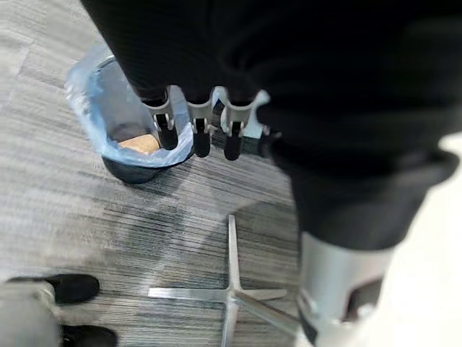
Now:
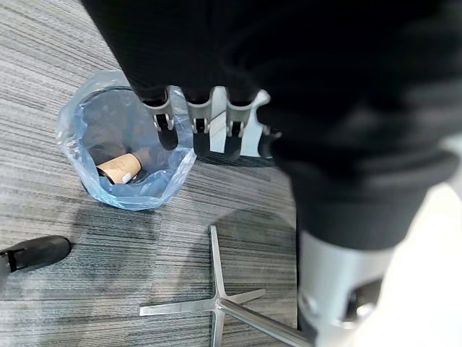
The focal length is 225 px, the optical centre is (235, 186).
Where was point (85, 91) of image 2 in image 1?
[99, 55]
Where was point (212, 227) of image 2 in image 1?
[230, 216]
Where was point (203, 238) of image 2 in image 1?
[220, 227]
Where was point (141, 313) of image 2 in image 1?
[150, 294]
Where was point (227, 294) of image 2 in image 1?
[243, 288]
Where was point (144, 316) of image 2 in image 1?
[153, 298]
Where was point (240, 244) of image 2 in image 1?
[259, 238]
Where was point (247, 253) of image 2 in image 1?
[268, 248]
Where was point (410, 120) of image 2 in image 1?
on the gripper
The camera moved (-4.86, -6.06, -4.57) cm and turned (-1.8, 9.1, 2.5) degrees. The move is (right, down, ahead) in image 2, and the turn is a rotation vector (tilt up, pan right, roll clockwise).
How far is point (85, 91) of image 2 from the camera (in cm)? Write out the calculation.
Match in image 1: (99, 55)
Lens distortion: small
With the camera's turn undone = (99, 55) rotated by (1.8, -9.1, -2.5) degrees = (34, 36)
Parallax in y = 36 − 91 = -55 px
Pixels from centre = 36 − 186 = -150 px
Depth = (focal length × move down − pixels from centre × move ahead) ÷ parallax = (225 × (-6.06) − (-150) × (-4.57)) ÷ (-55) = (-1363.5 − 685.5) ÷ (-55) = -2049 ÷ (-55) = 37.3 cm
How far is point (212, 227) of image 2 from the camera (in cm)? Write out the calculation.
Match in image 1: (230, 216)
Lens distortion: small
With the camera's turn undone = (230, 216) rotated by (1.8, -9.1, -2.5) degrees = (195, 210)
Parallax in x = 195 − 212 = -17 px
Pixels from centre = 195 − 235 = -40 px
Depth = (focal length × move right − pixels from centre × move ahead) ÷ parallax = (225 × (-4.86) − (-40) × (-4.57)) ÷ (-17) = (-1093.5 − 182.8) ÷ (-17) = -1276.3 ÷ (-17) = 75.1 cm
